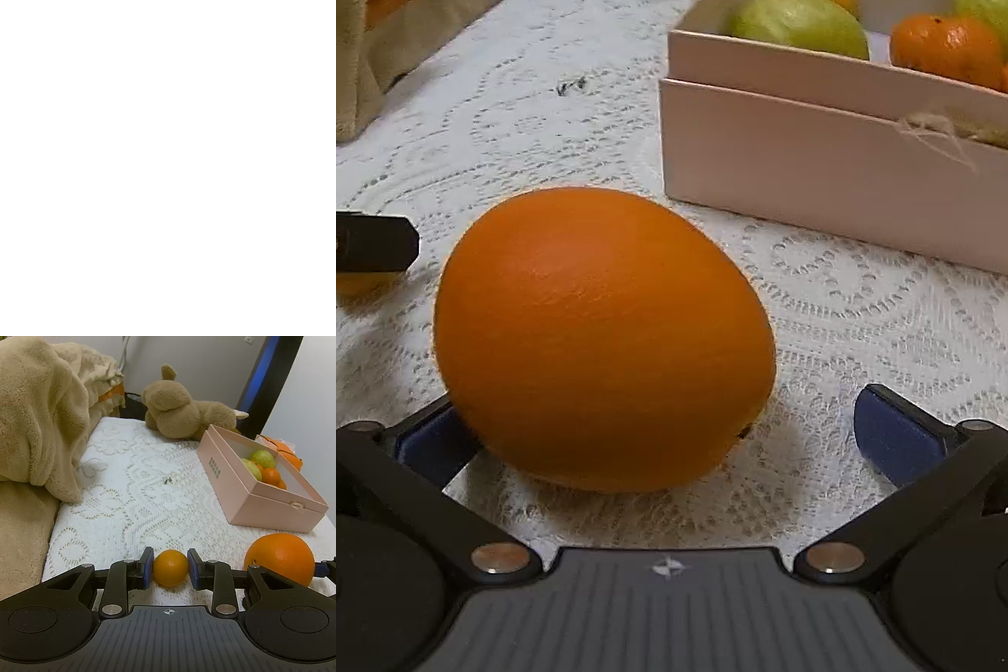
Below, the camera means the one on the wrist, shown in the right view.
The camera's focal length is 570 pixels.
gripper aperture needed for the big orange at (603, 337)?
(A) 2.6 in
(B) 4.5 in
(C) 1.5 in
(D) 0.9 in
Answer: A
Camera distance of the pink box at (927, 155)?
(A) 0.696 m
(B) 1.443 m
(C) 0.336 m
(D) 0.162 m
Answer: D
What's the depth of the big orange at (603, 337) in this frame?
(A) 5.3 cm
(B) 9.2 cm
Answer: B
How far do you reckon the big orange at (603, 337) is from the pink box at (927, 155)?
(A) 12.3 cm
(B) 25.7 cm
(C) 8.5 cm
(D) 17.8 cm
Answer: A
